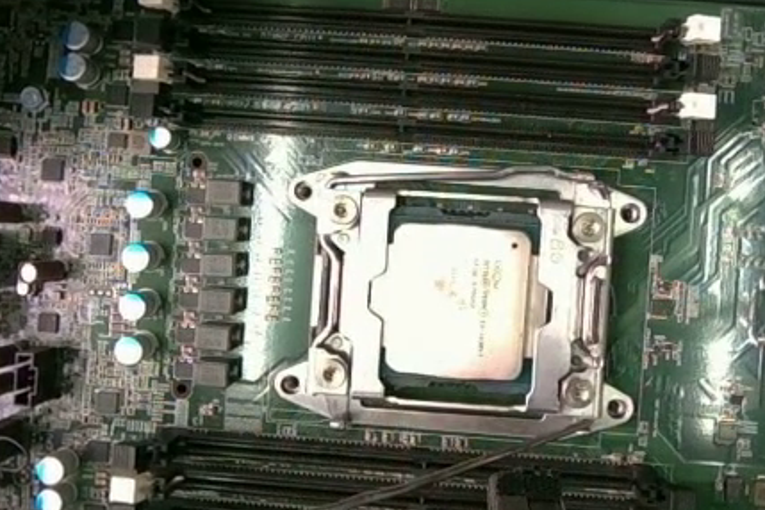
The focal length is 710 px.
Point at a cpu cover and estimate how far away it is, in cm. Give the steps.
Pixel: (580, 307)
Edges: (313, 289), (606, 308)
Size in pixels = √((606 − 313)² + (308 − 289)²) = 294 px
Real size ≈ 8.2 cm
Depth = focal length × real size / size in pixels = 710 × 8.2 / 294 = 19.8 cm
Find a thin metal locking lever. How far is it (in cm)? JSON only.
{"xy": [394, 489], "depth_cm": 20.0}
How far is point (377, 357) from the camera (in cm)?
19.6
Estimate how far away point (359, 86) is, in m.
0.20
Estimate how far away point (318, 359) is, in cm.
19.7
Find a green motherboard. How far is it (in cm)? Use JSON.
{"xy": [737, 245], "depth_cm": 20.1}
